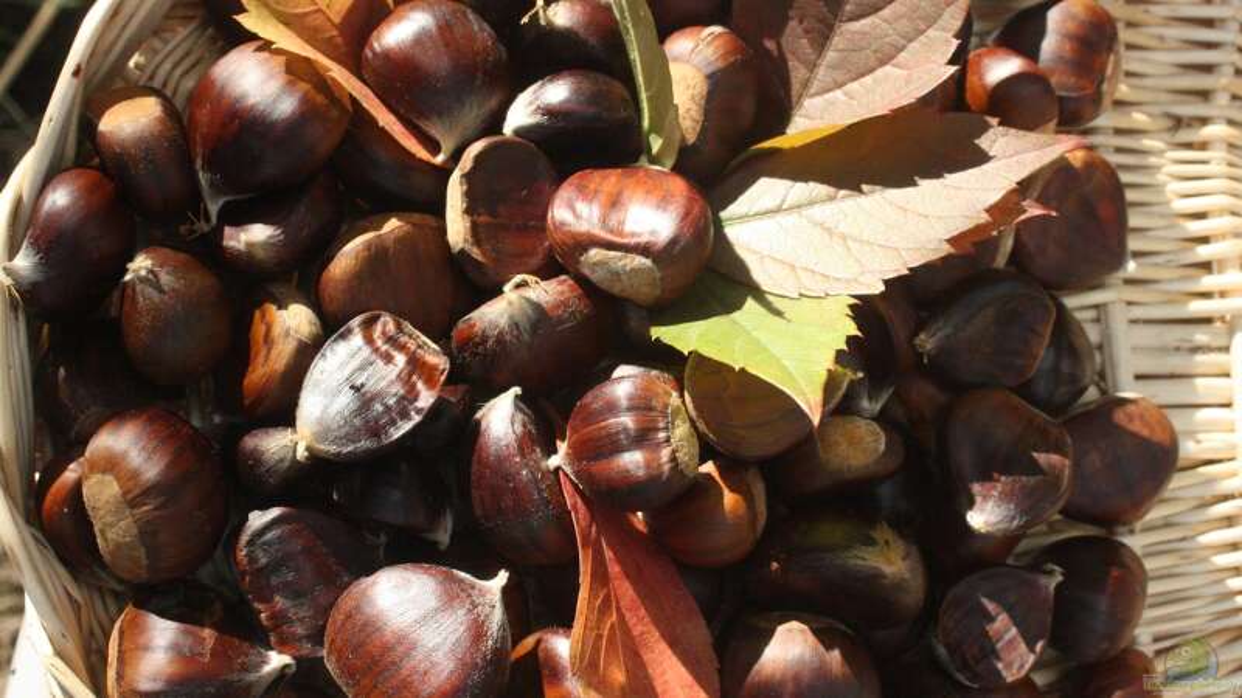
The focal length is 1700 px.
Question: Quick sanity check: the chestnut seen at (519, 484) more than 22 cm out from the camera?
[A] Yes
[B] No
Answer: [A] Yes

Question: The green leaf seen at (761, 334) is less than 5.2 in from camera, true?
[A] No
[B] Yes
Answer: [A] No

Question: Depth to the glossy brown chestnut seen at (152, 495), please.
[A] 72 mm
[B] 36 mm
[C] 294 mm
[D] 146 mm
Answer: [C] 294 mm

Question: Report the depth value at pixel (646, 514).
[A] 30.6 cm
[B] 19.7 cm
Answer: [A] 30.6 cm

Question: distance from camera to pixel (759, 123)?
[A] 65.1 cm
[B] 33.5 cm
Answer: [B] 33.5 cm

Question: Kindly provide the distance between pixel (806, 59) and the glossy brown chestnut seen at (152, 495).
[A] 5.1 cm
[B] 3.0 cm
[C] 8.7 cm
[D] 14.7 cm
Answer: [D] 14.7 cm

